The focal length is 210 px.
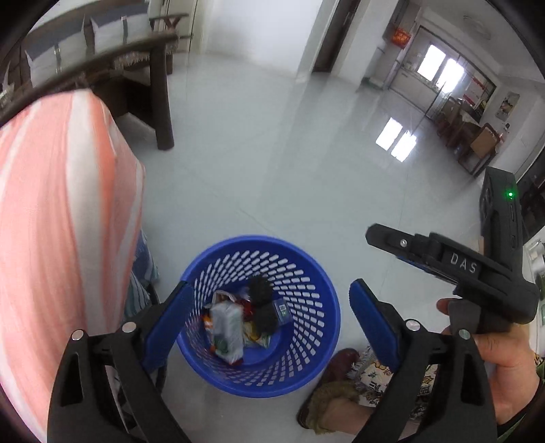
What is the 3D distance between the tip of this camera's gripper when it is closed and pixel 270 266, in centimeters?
26.7

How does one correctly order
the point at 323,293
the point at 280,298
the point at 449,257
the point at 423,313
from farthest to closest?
1. the point at 423,313
2. the point at 280,298
3. the point at 323,293
4. the point at 449,257

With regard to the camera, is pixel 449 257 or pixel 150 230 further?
pixel 150 230

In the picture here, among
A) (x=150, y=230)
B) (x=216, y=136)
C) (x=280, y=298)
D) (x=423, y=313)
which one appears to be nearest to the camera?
(x=280, y=298)

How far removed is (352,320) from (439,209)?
109.2cm

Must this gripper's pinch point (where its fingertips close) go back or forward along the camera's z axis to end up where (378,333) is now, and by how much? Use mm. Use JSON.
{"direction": "back", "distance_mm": 60}

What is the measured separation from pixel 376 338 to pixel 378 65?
438.1 centimetres

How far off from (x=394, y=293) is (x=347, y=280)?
21.2cm

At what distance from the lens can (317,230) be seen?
27.84 inches

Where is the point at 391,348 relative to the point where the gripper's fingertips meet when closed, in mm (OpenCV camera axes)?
(45, 10, -72)

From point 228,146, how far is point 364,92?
2550mm

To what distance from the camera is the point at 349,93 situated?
192.8cm

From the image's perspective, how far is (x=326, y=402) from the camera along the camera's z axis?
0.34 metres

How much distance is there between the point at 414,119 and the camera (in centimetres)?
237.3

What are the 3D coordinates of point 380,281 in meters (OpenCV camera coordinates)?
(0.384, 0.187, 0.653)

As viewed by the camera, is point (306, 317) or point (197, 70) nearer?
point (306, 317)

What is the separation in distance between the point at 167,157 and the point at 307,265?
70.1 cm

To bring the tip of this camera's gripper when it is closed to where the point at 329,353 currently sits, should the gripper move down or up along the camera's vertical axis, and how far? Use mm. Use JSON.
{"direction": "down", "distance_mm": 155}

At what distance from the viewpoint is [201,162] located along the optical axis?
2.467ft

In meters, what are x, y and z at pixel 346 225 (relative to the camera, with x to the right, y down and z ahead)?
(0.279, -0.015, 0.754)

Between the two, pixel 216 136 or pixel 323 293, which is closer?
pixel 323 293

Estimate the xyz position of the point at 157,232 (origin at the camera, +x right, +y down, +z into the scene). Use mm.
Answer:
(-341, 11, 555)

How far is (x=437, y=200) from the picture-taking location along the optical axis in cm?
112.3

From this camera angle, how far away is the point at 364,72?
2257 mm

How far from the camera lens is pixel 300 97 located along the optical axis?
139.2cm

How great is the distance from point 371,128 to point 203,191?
1.47 m

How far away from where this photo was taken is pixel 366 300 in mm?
85
